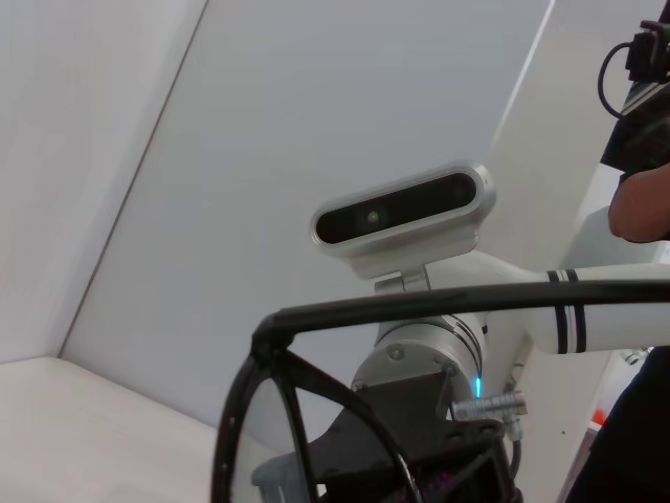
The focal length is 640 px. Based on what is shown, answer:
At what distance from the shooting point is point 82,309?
0.781m

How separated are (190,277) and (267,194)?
0.451ft

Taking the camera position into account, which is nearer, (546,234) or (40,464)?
(40,464)

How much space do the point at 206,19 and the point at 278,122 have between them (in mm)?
163

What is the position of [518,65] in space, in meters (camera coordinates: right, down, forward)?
(0.223, -0.222, 0.755)

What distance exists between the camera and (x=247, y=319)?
2.502ft

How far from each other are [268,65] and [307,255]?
0.239m

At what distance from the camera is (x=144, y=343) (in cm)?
77.2

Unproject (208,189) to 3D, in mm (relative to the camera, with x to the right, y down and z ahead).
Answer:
(-146, -80, 780)

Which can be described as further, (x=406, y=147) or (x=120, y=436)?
(x=406, y=147)

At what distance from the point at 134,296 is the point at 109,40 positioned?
11.69 inches

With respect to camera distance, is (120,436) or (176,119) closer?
(120,436)

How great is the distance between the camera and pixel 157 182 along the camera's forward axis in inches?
30.98

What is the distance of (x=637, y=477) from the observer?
0.851 m

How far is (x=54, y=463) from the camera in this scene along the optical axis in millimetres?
520

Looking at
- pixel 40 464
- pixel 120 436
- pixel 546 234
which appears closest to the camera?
pixel 40 464

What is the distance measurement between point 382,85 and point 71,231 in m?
0.394

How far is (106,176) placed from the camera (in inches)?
28.81

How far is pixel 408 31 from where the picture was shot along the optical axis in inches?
30.22

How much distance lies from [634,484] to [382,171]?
1.758ft

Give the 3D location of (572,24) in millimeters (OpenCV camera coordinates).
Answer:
(635, -600, 1680)

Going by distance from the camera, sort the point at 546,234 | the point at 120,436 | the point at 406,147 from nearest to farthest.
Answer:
the point at 120,436 < the point at 406,147 < the point at 546,234

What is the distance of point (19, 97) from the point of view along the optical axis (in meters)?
0.547
